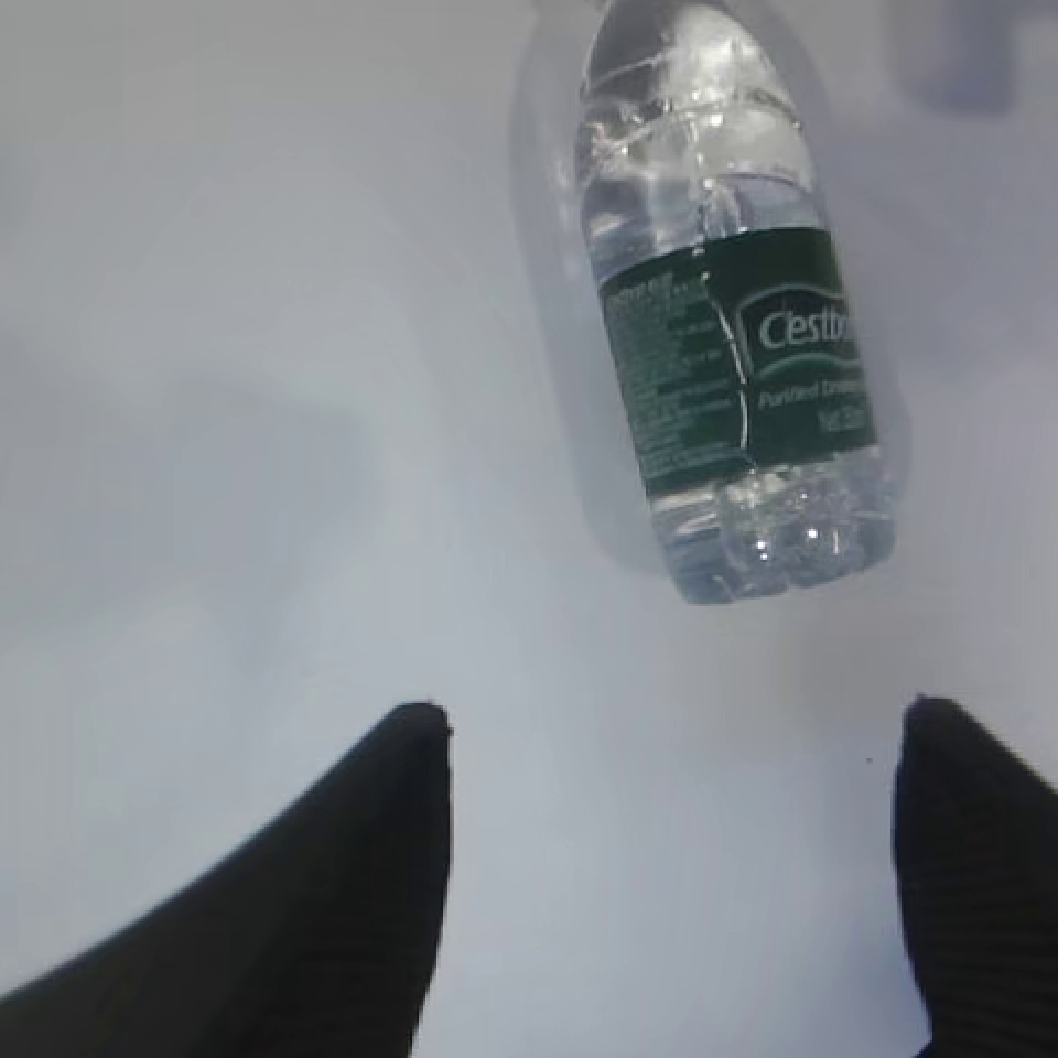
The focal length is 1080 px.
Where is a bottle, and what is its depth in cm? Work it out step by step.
Pixel: (768, 479)
Edge pixels: (606, 319), (837, 262)
Size in pixels = √((837 - 606)² + (319 - 262)²) = 238 px
Actual size ≈ 5.6 cm
Depth = focal length · actual size / size in pixels = 1080 · 5.6 / 238 = 25.4 cm
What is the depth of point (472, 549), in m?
0.298
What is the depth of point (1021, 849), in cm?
8.7
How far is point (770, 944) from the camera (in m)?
0.299
